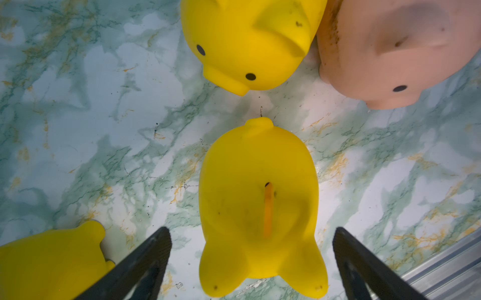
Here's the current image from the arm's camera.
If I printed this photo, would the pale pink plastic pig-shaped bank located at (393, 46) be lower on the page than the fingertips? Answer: No.
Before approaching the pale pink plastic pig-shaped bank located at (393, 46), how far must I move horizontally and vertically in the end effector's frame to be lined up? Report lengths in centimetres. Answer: right by 8.4, up by 9.0
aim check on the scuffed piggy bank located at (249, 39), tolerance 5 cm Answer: No.
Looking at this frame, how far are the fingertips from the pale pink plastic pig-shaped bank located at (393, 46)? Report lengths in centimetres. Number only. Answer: 13.2
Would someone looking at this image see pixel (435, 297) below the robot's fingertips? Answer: Yes.
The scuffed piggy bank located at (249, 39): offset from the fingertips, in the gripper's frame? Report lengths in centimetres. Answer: right by 0.1, up by 9.4, forward by 4.8
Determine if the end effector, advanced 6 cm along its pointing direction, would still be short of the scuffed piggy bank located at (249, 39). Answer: No.
